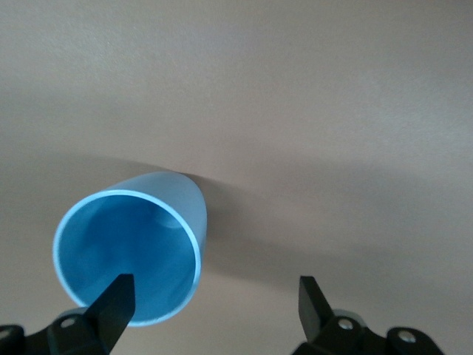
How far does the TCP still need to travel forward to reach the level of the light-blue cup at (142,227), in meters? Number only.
0.074

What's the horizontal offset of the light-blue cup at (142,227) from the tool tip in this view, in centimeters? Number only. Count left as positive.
+6.8

